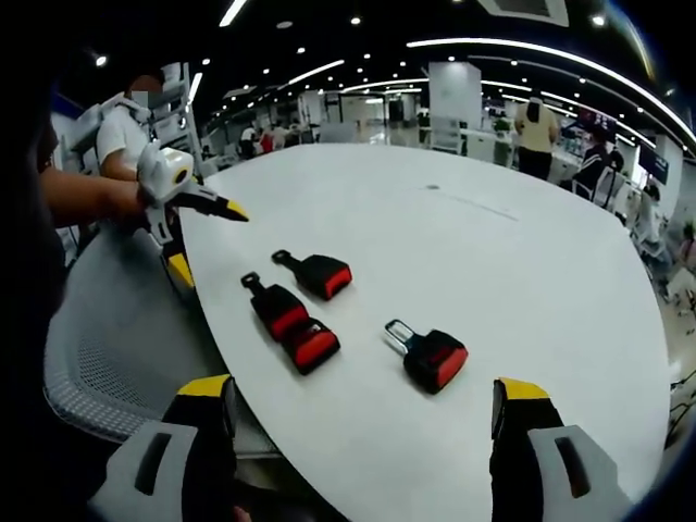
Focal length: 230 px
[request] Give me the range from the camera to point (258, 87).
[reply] 4.090 meters
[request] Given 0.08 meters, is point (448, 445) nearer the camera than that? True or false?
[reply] false
